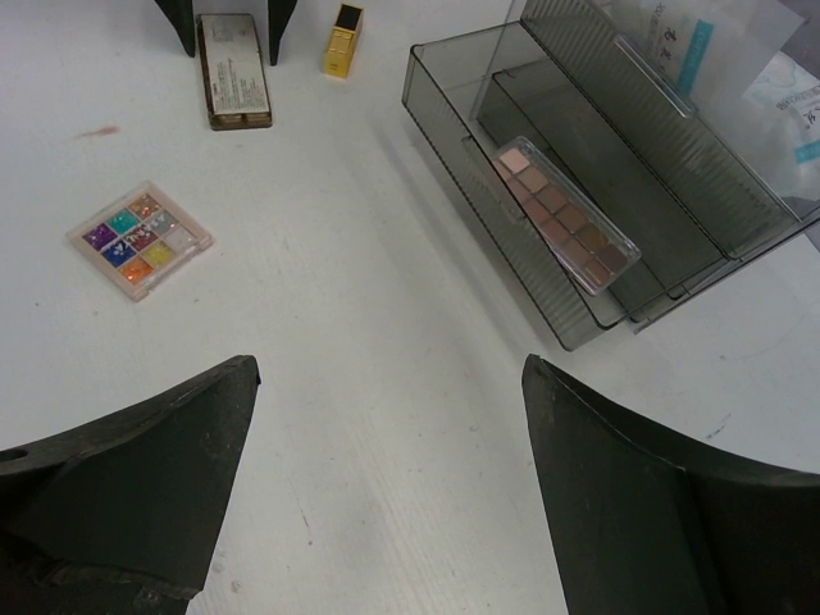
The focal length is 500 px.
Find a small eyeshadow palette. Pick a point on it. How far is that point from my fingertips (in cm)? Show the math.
Where the fingertips would meet: at (389, 371), depth ~ 14.9 cm
Small eyeshadow palette: at (141, 237), depth ~ 36.7 cm
Ahead = object depth - fingertip depth = 36.7 - 14.9 = 21.8 cm
Right of the fingertips ~ -19.2 cm
Down from the fingertips ~ -7.4 cm
Total distance = sqrt(ahead**2 + right**2 + down**2) = sqrt(21.8**2 + (-19.2)**2 + (-7.4)**2) = 30.0 cm
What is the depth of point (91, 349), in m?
0.33
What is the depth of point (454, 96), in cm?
42.0
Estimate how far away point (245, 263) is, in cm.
37.8
